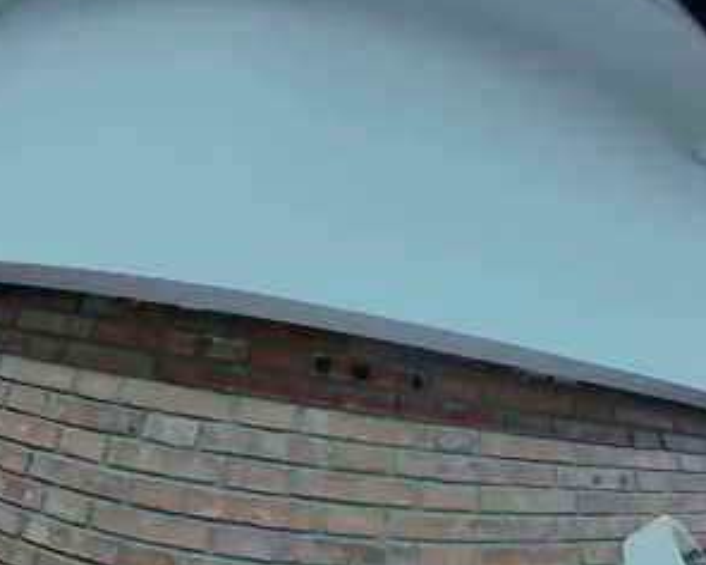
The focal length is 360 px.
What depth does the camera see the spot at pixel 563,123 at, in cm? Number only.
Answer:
120.9
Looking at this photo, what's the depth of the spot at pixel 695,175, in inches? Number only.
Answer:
50.2
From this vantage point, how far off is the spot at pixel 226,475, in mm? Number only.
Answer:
628
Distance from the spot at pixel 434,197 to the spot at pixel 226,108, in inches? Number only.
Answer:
23.6
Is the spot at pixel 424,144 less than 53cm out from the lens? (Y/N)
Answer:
N
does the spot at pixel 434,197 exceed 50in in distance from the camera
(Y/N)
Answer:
N
